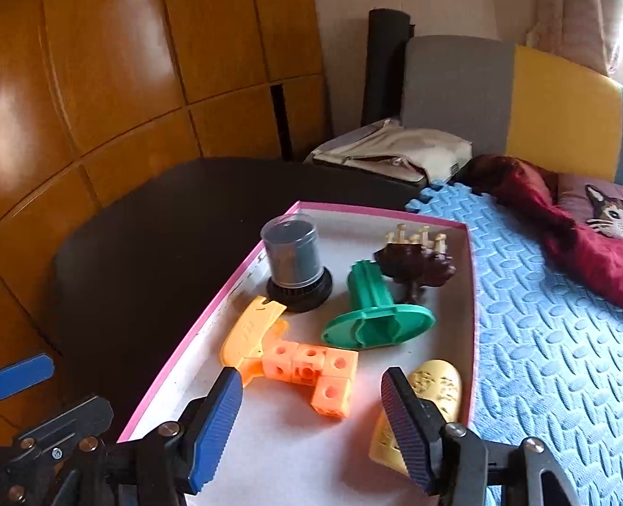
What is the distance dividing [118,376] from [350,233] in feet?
0.940

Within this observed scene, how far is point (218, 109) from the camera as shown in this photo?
35.89 inches

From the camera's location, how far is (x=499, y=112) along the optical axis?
26.64 inches

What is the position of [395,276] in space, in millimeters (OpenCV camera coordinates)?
(64, 17, 215)

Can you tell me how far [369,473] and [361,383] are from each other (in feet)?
0.206

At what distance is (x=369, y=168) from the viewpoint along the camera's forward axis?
21.77 inches

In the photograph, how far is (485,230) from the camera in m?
0.305

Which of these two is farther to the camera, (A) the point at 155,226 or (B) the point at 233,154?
(B) the point at 233,154

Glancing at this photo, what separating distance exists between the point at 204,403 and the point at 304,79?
4.533ft

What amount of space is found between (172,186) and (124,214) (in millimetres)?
138

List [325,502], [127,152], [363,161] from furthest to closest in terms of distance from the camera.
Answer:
[127,152] > [363,161] > [325,502]

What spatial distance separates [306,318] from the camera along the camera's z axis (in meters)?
0.229

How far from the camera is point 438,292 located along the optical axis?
23.2cm

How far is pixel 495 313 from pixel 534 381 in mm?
71

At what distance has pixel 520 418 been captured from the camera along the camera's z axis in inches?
5.29

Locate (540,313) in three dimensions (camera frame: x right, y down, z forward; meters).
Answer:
(0.210, 0.046, 0.200)

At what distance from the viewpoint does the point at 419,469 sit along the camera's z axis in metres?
0.061

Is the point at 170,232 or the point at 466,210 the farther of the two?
the point at 170,232

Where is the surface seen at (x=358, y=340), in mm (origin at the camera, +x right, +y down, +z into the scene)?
(32, 60, 190)

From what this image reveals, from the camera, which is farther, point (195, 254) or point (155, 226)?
point (155, 226)

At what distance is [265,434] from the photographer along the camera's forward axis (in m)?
0.154

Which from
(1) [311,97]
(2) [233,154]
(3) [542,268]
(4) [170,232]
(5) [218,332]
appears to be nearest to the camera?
(5) [218,332]

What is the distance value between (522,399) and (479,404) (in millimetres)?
37
